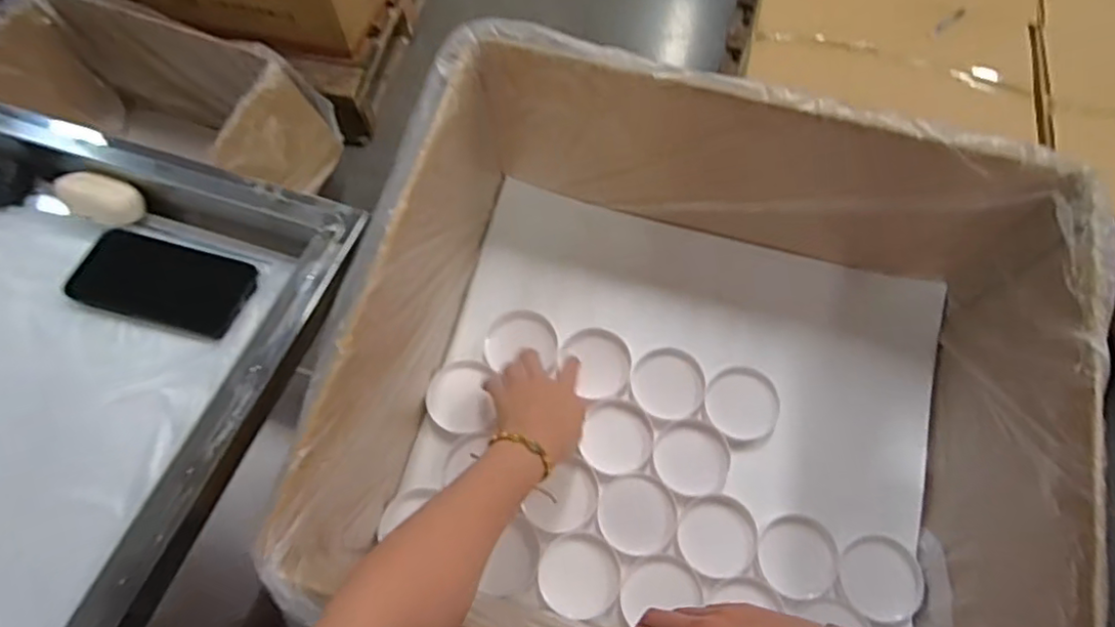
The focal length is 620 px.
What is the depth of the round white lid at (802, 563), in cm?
59.2
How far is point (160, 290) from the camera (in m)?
0.530
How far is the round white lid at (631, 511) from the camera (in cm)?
61.1
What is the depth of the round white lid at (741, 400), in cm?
64.2
